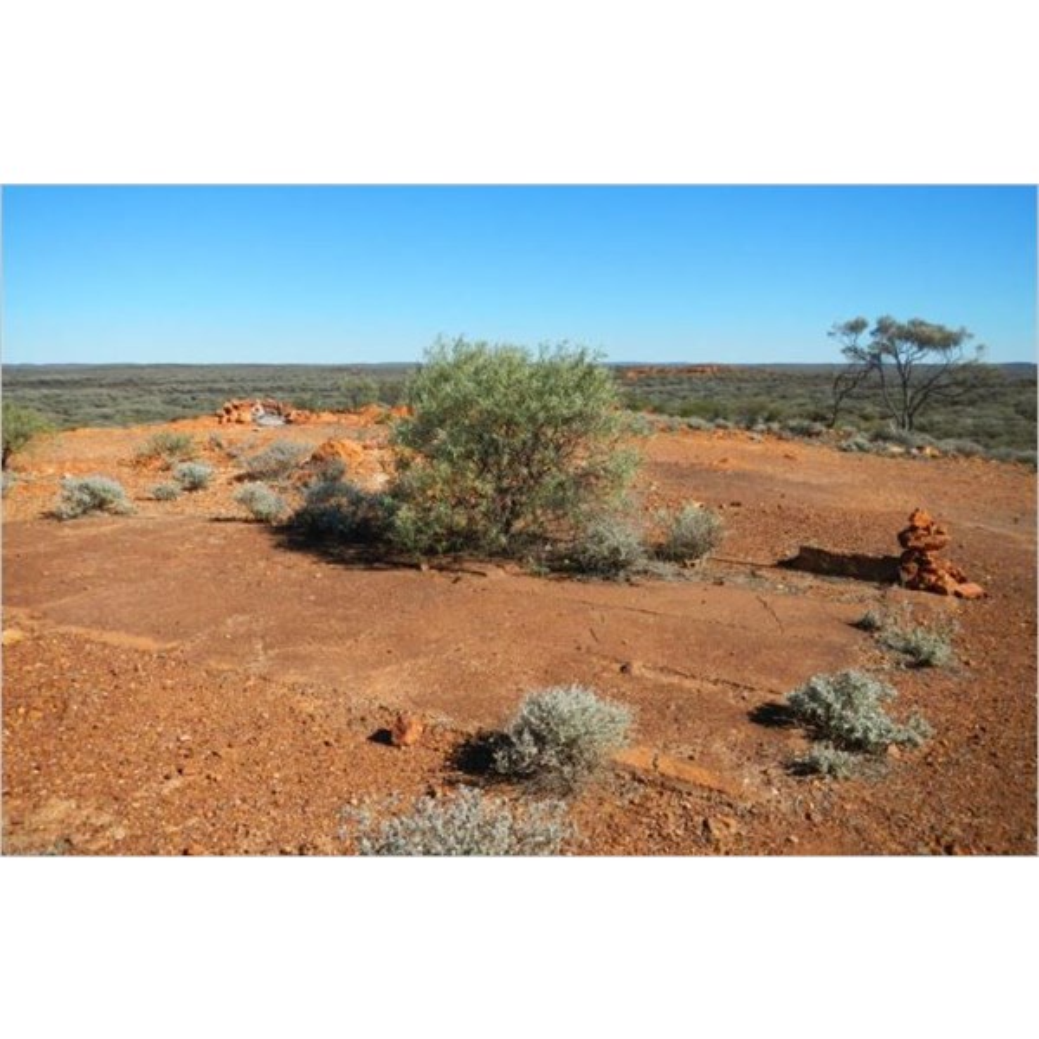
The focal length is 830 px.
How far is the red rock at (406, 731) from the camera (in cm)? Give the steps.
Edge pixels: (389, 732), (424, 732)
Actual span ≈ 17.4 cm
Span in pixels = 424 − 389 = 35 px
Distance from the camera = focal length × actual span ÷ span in pixels = 830 × 17.4 ÷ 35 = 412.6 cm
